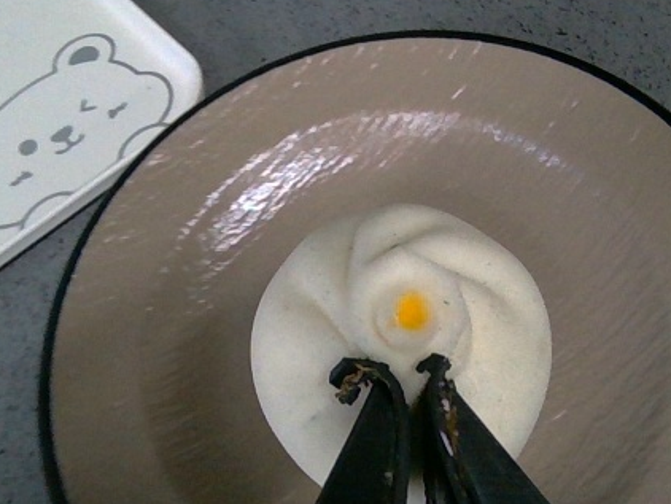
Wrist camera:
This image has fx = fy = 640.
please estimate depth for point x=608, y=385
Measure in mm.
Around 178 millimeters

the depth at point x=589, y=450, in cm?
Around 17.1 centimeters

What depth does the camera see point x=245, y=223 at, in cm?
Around 23.0 centimeters

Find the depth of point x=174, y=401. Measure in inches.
Around 7.8 inches

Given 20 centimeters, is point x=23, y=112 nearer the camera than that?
No

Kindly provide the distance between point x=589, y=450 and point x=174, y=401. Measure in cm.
Around 12.4 centimeters

